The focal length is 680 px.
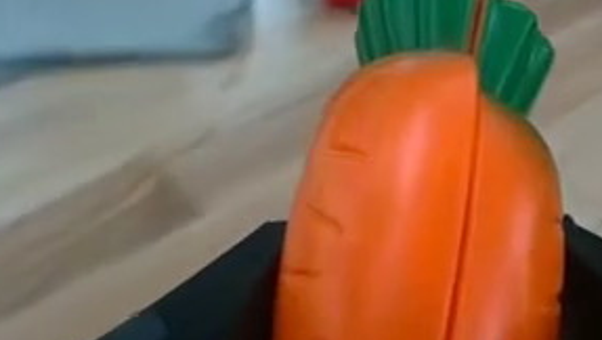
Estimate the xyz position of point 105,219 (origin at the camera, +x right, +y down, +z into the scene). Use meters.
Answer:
(-0.063, 0.016, 0.228)

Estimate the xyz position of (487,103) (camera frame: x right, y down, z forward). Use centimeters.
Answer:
(2.5, -0.9, 8.9)

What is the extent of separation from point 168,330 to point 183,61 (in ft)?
0.810

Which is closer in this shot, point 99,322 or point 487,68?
point 487,68

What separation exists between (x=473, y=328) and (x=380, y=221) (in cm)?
1.6

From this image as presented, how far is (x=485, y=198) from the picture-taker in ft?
0.265

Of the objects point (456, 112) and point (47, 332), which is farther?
point (47, 332)

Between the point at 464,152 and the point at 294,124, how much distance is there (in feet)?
0.635

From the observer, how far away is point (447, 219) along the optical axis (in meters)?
0.079

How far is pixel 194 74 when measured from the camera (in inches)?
11.72

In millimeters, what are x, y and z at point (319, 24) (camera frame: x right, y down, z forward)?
(10, -74, 342)

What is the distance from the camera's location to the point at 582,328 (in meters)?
0.086

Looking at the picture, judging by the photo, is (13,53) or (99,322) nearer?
(99,322)

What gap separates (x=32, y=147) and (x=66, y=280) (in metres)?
0.068

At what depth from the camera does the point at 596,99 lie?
29.9cm

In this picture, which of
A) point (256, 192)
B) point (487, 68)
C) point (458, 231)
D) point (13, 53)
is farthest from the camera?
point (13, 53)

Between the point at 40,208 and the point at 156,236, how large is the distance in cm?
4.1

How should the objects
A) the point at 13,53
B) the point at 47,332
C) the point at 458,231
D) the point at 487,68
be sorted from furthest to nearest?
the point at 13,53
the point at 47,332
the point at 487,68
the point at 458,231

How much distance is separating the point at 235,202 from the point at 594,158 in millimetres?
144

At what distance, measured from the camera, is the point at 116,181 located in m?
0.242

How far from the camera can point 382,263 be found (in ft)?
0.254

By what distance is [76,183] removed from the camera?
0.792 feet

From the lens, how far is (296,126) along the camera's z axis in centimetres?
27.3
